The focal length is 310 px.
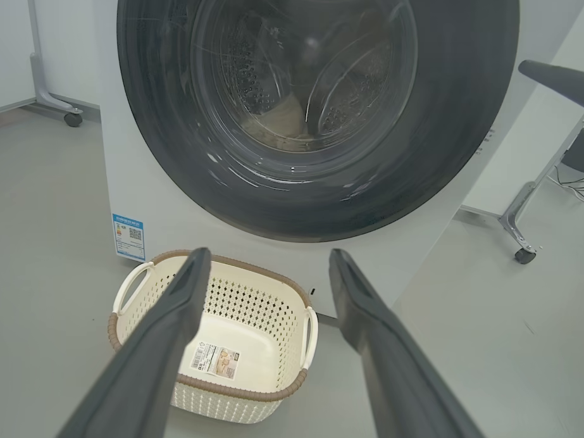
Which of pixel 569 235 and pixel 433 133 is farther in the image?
pixel 569 235

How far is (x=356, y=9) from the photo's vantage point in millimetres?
379

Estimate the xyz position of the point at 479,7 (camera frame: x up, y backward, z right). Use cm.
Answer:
(21.0, -30.8, 18.6)

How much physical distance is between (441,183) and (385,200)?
0.239 ft

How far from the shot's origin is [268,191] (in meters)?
0.478

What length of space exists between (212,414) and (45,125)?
4.164 feet

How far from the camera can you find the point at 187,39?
401mm

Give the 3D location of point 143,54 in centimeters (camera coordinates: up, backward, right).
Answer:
(21.8, -38.7, -19.6)

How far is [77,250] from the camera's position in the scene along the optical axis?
0.671 m

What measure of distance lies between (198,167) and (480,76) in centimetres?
37.7

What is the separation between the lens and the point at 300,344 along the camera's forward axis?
0.489 metres

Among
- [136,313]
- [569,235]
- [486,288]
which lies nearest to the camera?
[136,313]

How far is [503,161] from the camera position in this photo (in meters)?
1.116

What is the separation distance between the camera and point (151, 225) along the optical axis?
59.2 centimetres

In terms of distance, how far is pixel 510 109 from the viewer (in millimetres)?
403

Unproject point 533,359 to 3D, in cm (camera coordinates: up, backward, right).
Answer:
(-33.0, -75.7, 56.5)

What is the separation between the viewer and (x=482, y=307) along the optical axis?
34.21 inches

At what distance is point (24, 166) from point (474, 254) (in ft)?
4.839

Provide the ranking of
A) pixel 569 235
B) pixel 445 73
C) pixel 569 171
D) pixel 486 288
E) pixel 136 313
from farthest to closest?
pixel 569 171, pixel 569 235, pixel 486 288, pixel 136 313, pixel 445 73

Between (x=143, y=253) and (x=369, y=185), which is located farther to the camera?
(x=143, y=253)

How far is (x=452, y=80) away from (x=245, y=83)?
0.912ft

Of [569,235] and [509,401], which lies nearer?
[509,401]

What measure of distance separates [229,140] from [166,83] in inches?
4.94
